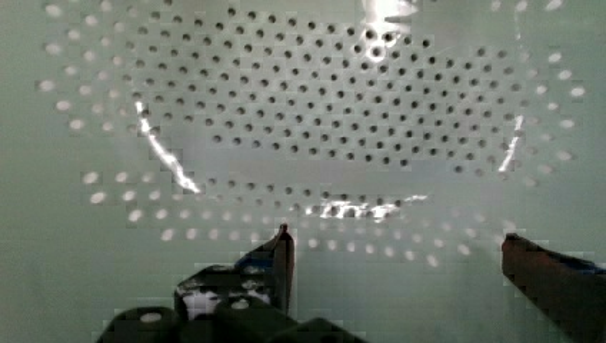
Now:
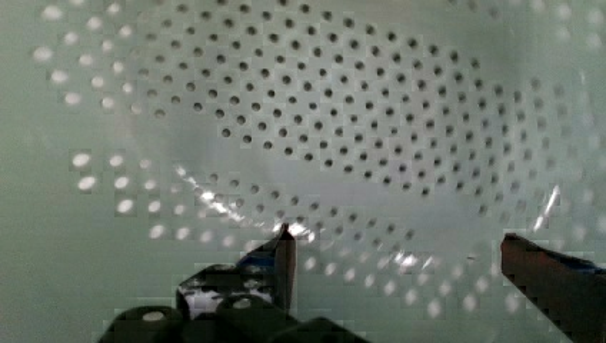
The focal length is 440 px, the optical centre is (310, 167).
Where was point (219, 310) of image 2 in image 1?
on the gripper
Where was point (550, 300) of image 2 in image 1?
on the gripper
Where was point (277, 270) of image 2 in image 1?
on the gripper
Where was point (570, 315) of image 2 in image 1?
on the gripper
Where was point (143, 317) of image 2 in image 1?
on the gripper
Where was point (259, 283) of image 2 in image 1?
on the gripper
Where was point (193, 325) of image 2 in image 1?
on the gripper
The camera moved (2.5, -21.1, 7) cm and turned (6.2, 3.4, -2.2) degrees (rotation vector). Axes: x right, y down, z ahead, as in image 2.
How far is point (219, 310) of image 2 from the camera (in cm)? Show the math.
Match in image 1: it moves with the camera, so can't triangulate
Depth ≈ 10.2 cm
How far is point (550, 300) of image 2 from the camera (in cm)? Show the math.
Match in image 1: it moves with the camera, so can't triangulate
Depth ≈ 14.0 cm
